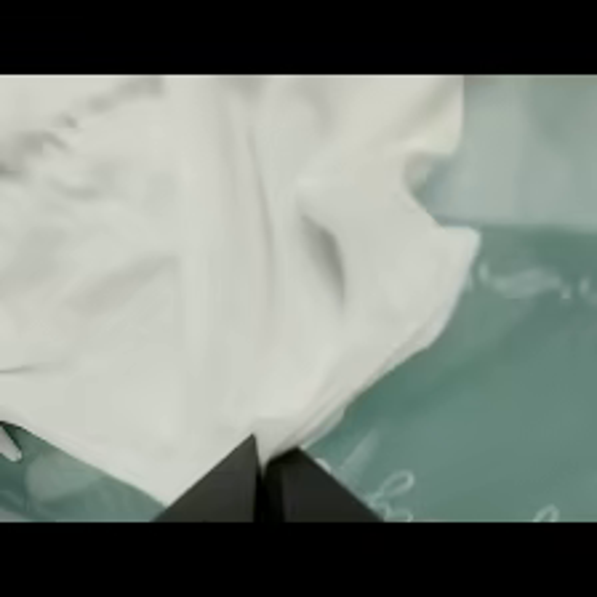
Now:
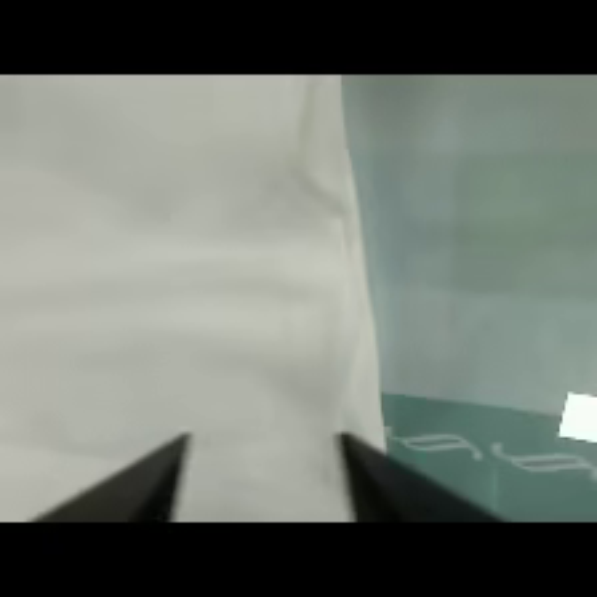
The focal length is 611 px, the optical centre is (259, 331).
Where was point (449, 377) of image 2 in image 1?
out of view
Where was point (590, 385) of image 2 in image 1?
out of view
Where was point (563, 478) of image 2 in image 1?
out of view
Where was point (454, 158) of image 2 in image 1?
out of view
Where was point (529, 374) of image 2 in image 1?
out of view
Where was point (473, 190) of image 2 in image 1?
out of view
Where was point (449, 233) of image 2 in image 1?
out of view
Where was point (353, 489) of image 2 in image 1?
on the gripper
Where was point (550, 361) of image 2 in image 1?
out of view
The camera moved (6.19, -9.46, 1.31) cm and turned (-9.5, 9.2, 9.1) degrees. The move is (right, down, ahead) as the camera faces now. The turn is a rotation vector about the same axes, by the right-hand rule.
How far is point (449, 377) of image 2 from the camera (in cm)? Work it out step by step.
Match in image 1: out of view, so can't triangulate
Depth ≈ 21.0 cm
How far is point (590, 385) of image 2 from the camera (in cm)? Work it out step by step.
Match in image 1: out of view, so can't triangulate
Depth ≈ 19.4 cm
